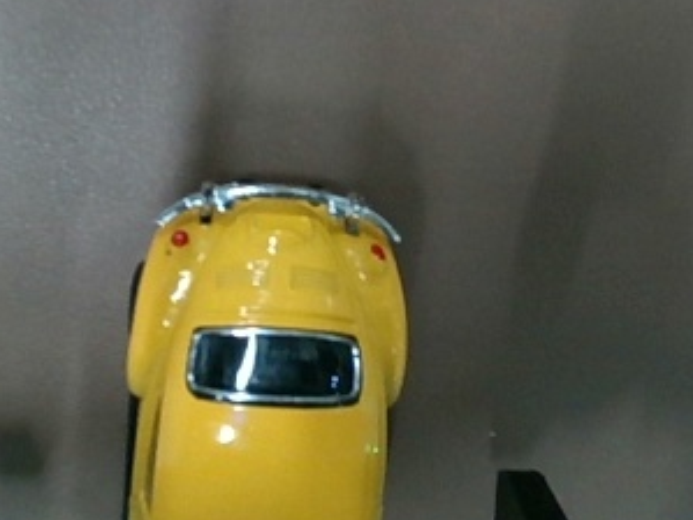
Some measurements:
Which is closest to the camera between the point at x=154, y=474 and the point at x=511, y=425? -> point at x=154, y=474
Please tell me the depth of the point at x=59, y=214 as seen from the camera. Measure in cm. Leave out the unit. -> 15.2
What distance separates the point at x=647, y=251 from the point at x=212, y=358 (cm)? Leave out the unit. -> 8.5
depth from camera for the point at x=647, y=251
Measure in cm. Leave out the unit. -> 16.9
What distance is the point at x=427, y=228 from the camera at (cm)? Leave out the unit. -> 16.2
